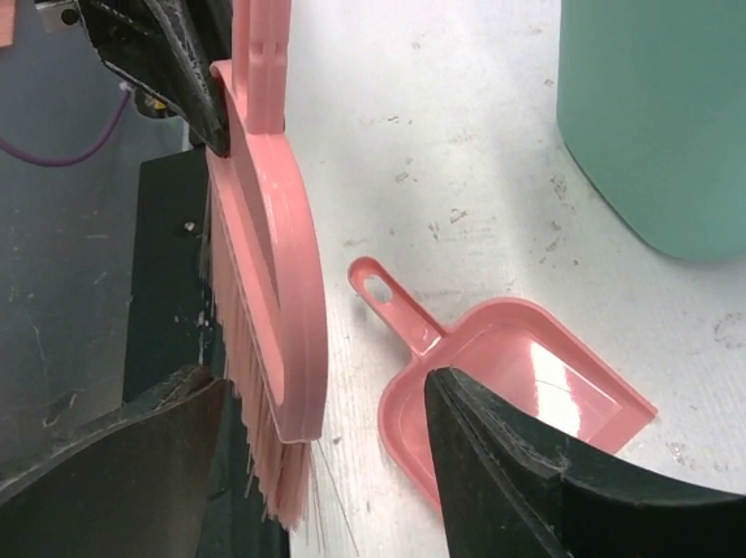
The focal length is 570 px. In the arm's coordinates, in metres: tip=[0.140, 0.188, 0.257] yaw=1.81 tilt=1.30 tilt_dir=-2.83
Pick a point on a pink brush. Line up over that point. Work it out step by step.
Pink brush: pixel (264, 363)
Spot straight below the gripper: (320, 380)
Gap right in the picture ~ -0.011 m
Gap up in the picture ~ 0.002 m
Picture right, in the arm's axes = (cos(yaw), sin(yaw)) = (cos(1.81), sin(1.81)) = (-0.237, 0.972)
Picture up, in the arm's axes = (-sin(yaw), cos(yaw)) = (-0.972, -0.237)
Move = gap right * picture right + gap up * picture up = -0.011 * (-0.237, 0.972) + 0.002 * (-0.972, -0.237) = (0.001, -0.011) m
Target = tip + move = (0.140, 0.188) + (0.001, -0.011) = (0.141, 0.177) m
Distance to move = sqrt(0.001**2 + (-0.011)**2) = 0.011 m
Lined up to begin with (within 0.02 m)? 0.011 < 0.02, so yes
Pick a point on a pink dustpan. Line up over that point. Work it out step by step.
Pink dustpan: pixel (507, 344)
Spot straight below the gripper: (320, 380)
Gap right in the picture ~ 0.063 m
Gap up in the picture ~ 0.095 m
Picture right, in the arm's axes = (cos(yaw), sin(yaw)) = (cos(1.81), sin(1.81)) = (-0.237, 0.972)
Picture up, in the arm's axes = (-sin(yaw), cos(yaw)) = (-0.972, -0.237)
Move = gap right * picture right + gap up * picture up = 0.063 * (-0.237, 0.972) + 0.095 * (-0.972, -0.237) = (-0.107, 0.039) m
Target = tip + move = (0.140, 0.188) + (-0.107, 0.039) = (0.033, 0.227) m
Distance to move = sqrt((-0.107)**2 + 0.039**2) = 0.114 m
Lined up to begin with (within 0.02 m)? 0.114 >= 0.02, so no
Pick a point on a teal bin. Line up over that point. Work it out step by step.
Teal bin: pixel (724, 91)
Spot straight below the gripper: (320, 380)
Gap right in the picture ~ 0.159 m
Gap up in the picture ~ 0.142 m
Picture right, in the arm's axes = (cos(yaw), sin(yaw)) = (cos(1.81), sin(1.81)) = (-0.237, 0.972)
Picture up, in the arm's axes = (-sin(yaw), cos(yaw)) = (-0.972, -0.237)
Move = gap right * picture right + gap up * picture up = 0.159 * (-0.237, 0.972) + 0.142 * (-0.972, -0.237) = (-0.176, 0.121) m
Target = tip + move = (0.140, 0.188) + (-0.176, 0.121) = (-0.036, 0.309) m
Distance to move = sqrt((-0.176)**2 + 0.121**2) = 0.214 m
Lined up to begin with (within 0.02 m)? 0.214 >= 0.02, so no
